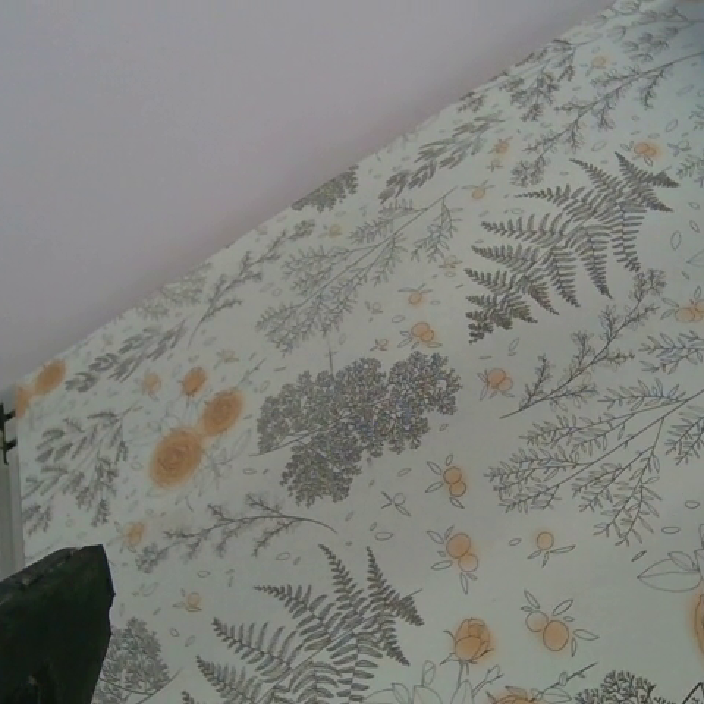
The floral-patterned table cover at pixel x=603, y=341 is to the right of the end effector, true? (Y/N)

Y

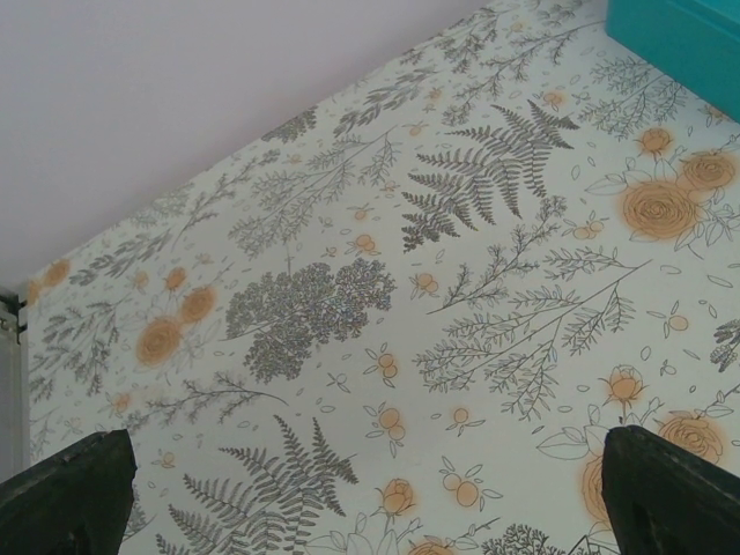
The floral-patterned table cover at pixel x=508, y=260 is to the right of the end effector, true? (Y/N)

Y

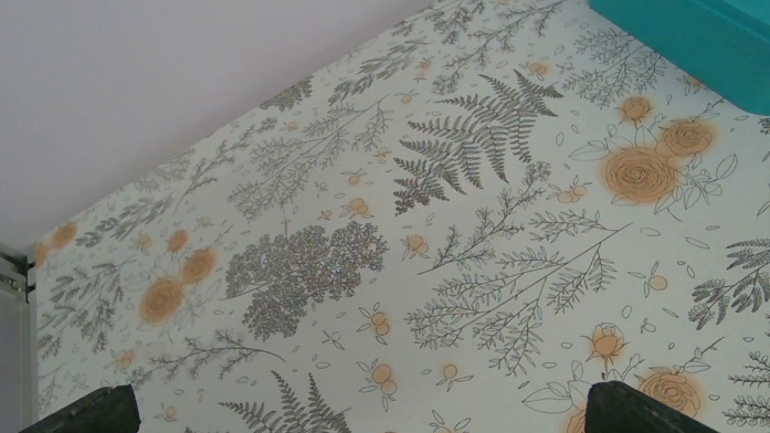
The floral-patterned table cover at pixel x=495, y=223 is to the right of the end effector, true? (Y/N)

Y

